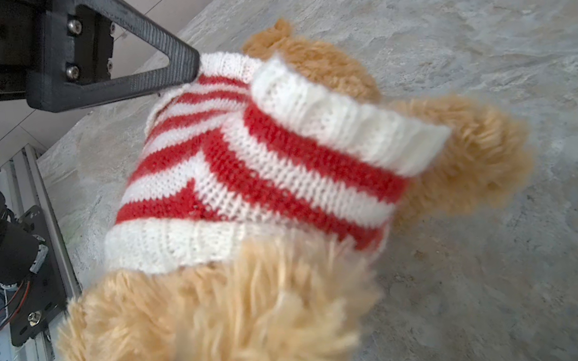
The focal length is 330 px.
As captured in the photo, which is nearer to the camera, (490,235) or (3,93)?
(3,93)

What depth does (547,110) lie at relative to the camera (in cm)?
32.4

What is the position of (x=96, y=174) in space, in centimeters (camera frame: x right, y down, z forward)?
(-29.7, -0.7, 45.9)

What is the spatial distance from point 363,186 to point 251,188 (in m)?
0.034

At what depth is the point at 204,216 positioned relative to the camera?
0.099m

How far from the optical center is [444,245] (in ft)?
0.936

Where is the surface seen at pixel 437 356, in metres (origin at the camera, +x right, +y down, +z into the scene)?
(0.094, 0.108, 0.249)

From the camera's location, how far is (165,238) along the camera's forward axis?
10.1 centimetres

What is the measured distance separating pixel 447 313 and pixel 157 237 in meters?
0.227

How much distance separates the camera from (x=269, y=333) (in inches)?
3.25

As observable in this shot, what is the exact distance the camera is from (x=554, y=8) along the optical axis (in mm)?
382

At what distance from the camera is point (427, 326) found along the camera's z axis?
0.259 m

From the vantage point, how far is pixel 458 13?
1.372 ft

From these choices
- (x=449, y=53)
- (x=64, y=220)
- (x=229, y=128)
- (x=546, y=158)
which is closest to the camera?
(x=229, y=128)

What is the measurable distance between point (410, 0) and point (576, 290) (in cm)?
34.9

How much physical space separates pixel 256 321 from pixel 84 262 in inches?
15.16

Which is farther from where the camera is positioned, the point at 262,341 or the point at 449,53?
the point at 449,53

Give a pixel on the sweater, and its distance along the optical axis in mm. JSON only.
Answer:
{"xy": [257, 171], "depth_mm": 100}
